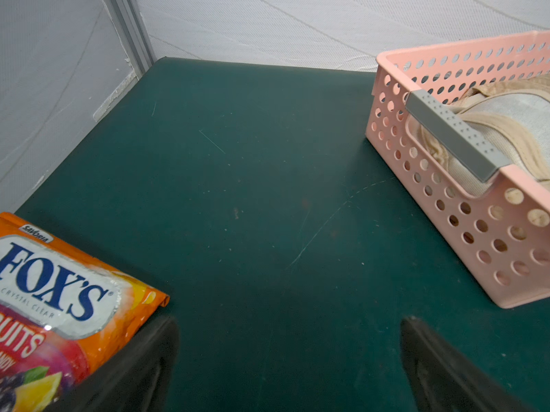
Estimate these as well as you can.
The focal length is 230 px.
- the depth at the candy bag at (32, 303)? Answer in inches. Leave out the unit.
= 5.8
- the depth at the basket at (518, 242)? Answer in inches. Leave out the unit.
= 4.9
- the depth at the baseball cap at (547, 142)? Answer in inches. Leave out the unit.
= 6.4
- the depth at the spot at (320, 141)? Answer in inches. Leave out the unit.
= 10.2
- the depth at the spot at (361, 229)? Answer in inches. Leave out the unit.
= 7.6
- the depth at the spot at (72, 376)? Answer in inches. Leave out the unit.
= 5.1
